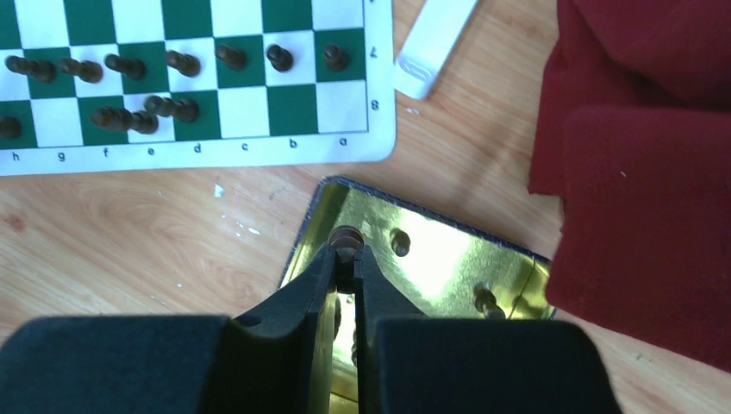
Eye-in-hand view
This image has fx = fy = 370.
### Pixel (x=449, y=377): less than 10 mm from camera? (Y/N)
N.

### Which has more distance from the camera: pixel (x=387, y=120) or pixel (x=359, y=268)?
Pixel (x=387, y=120).

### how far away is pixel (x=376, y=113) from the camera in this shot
About 272 mm.

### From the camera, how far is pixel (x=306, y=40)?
About 267 mm.

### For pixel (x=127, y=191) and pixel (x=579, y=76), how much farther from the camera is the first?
About 55 mm.

